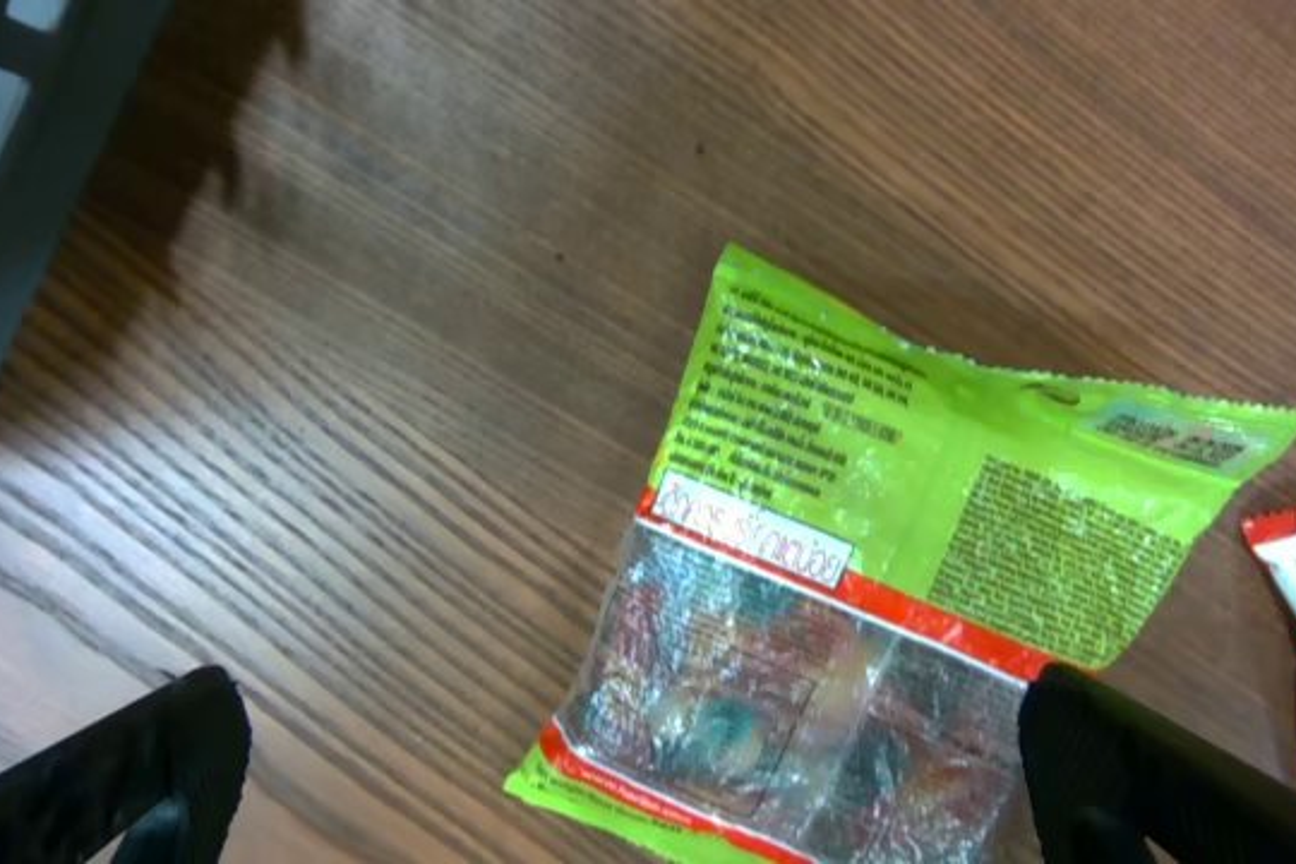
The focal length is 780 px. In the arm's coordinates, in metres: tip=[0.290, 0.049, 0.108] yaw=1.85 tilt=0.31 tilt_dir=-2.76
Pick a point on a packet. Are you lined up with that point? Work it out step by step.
Packet: pixel (920, 514)
Spot straight below the gripper: (648, 507)
Gap right in the image ≈ 0.066 m
Gap up in the image ≈ 0.002 m
Image right, in the arm's axes = (cos(yaw), sin(yaw)) = (cos(1.85), sin(1.85)) = (-0.276, 0.961)
Image up, in the arm's axes = (-sin(yaw), cos(yaw)) = (-0.961, -0.276)
Move = gap right * image right + gap up * image up = 0.066 * (-0.276, 0.961) + 0.002 * (-0.961, -0.276) = (-0.020, 0.063) m
New position = tip + move = (0.290, 0.049) + (-0.020, 0.063) = (0.270, 0.112) m
Distance to move = sqrt((-0.020)^2 + 0.063^2) = 0.066 m
Lined up (within 0.02 m)? 0.066 >= 0.02, so no
